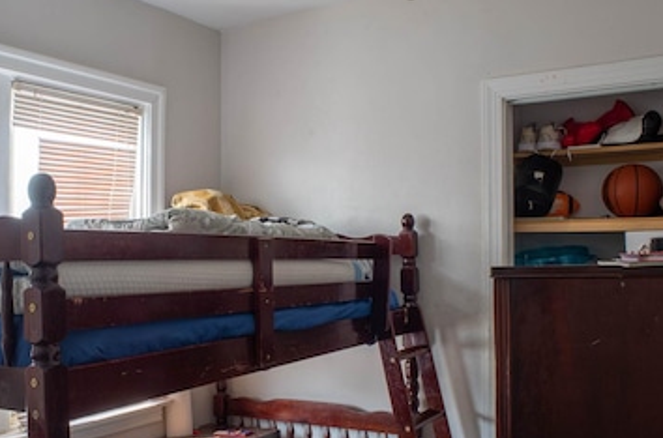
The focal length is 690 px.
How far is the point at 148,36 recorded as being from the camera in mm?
3302

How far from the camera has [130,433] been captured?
3041 millimetres

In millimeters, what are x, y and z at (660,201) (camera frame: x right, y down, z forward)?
(1392, -68, 3130)

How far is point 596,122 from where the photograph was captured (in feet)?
10.7

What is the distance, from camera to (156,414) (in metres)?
3.19

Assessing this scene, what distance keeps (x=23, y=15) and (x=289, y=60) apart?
1344 millimetres

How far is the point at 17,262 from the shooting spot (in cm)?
143

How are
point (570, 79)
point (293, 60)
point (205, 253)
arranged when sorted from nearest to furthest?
point (205, 253) < point (570, 79) < point (293, 60)

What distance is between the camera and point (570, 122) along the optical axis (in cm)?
336

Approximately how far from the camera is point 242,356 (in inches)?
76.4

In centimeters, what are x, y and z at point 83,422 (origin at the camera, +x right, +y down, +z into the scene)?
(-105, 86, 275)

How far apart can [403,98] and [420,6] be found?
0.41m

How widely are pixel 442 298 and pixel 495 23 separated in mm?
1209

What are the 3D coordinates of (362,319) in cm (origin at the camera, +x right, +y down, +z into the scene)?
(12, 40, 274)

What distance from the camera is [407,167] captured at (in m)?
3.25

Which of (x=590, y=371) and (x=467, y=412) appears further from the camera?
(x=467, y=412)

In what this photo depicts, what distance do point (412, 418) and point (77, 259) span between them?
1807mm

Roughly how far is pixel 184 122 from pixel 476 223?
60.4 inches

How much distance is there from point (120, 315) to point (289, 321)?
2.56 feet

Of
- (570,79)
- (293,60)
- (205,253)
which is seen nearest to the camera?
(205,253)

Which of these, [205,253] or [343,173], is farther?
[343,173]

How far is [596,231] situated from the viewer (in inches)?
126

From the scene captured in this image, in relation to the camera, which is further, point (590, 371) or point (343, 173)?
point (343, 173)
